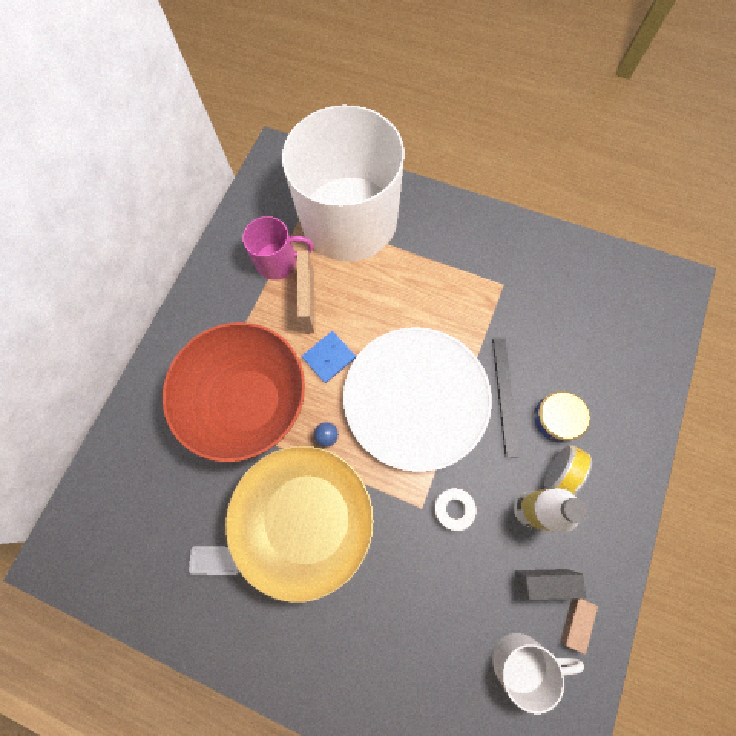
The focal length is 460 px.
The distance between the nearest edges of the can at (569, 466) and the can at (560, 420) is 10 millimeters.
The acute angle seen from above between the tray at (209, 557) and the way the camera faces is 85°.
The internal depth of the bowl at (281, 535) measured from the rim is 72 millimeters.
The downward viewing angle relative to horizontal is 73°.
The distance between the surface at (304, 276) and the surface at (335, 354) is 150 millimeters.
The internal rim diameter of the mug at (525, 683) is 78 millimeters.
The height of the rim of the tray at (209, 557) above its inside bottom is 9 millimeters.
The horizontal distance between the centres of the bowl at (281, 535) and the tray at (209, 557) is 159 millimeters.
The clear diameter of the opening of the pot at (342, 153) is 196 millimeters.
